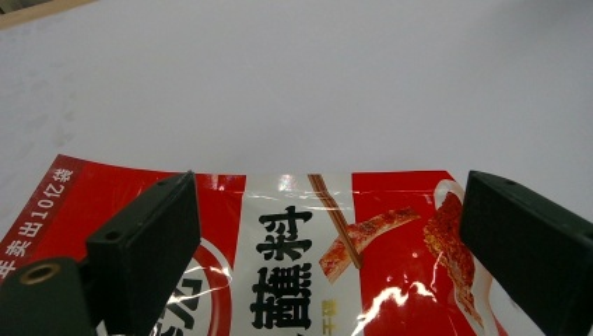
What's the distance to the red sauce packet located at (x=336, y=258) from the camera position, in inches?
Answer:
5.2
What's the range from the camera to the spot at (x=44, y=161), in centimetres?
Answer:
18.9
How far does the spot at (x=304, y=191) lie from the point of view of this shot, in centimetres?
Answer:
16.0
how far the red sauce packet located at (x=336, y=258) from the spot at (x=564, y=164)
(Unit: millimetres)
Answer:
157
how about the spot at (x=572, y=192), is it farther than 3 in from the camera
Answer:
Yes
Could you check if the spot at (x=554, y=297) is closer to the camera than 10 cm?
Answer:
Yes
